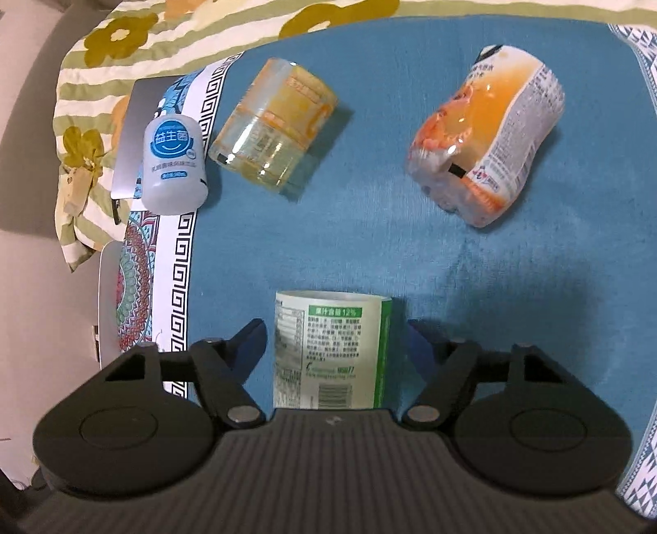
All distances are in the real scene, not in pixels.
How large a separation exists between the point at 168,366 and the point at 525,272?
17.9 centimetres

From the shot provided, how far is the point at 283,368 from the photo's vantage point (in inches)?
5.07

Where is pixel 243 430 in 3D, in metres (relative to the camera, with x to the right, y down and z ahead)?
(-0.017, 0.035, 0.051)

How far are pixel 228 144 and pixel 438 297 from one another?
0.157 m

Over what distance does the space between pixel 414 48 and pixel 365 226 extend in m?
0.145

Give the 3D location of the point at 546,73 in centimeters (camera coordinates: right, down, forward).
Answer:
(10.5, -8.7, 10.2)

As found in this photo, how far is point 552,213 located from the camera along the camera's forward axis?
0.146m

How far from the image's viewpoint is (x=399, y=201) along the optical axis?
187 mm

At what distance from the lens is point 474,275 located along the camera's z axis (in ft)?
0.540

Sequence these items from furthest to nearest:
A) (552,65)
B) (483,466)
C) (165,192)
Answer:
(165,192) > (552,65) > (483,466)

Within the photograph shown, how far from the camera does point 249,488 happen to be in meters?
0.036

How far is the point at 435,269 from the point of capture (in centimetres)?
17.4

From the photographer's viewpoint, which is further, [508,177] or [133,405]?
[508,177]

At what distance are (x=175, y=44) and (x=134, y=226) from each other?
748 millimetres

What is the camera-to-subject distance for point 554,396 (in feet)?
0.169

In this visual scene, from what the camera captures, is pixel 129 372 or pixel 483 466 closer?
pixel 483 466

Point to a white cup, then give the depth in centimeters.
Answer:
(175,164), 21.3 centimeters

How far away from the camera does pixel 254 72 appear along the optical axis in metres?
0.254

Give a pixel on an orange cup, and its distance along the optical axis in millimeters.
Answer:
(488, 136), 112 millimeters

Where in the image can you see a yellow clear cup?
(272,127)
